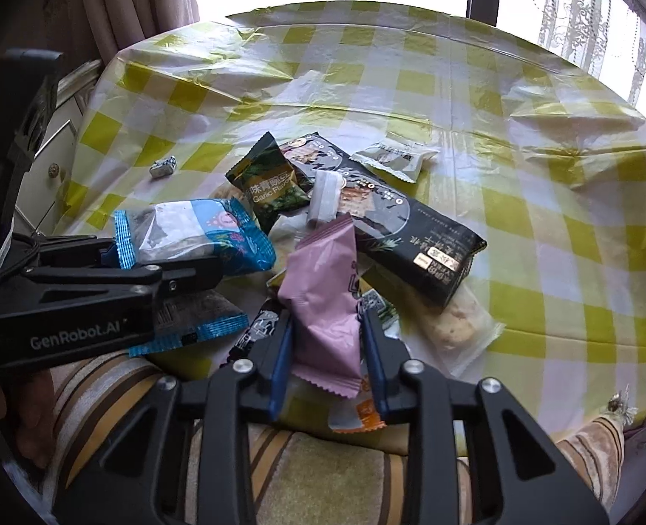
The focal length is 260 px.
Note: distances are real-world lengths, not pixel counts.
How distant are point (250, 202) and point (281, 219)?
0.03 meters

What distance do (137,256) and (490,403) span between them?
162mm

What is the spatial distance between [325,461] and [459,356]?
0.314 ft

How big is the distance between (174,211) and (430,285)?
6.41 inches

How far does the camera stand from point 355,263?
126 mm

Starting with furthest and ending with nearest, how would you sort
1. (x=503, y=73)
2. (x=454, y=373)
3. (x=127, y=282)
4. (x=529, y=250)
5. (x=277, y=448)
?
(x=503, y=73) → (x=529, y=250) → (x=454, y=373) → (x=277, y=448) → (x=127, y=282)

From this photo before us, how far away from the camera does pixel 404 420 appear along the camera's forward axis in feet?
0.22

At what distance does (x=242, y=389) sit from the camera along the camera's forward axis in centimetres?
7.5

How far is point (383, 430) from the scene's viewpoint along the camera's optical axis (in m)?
0.12

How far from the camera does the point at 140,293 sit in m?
0.07

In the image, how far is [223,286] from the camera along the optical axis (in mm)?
182

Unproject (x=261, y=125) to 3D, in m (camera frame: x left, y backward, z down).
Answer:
(0.082, -0.303, -0.178)

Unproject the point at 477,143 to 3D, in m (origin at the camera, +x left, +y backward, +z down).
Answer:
(-0.191, -0.257, -0.145)

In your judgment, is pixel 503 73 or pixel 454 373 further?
pixel 503 73

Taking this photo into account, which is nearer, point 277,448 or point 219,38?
point 277,448

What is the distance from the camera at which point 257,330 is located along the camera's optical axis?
0.14 metres

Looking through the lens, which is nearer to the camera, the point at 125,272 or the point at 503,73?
the point at 125,272

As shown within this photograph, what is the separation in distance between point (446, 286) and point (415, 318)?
31 millimetres

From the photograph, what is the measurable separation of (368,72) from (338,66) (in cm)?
5.2

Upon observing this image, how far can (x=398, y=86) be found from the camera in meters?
0.31

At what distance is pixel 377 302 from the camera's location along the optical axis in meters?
0.13

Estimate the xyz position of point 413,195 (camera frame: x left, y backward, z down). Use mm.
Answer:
(-80, -216, -59)

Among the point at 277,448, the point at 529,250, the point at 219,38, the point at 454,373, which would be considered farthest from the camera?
the point at 219,38
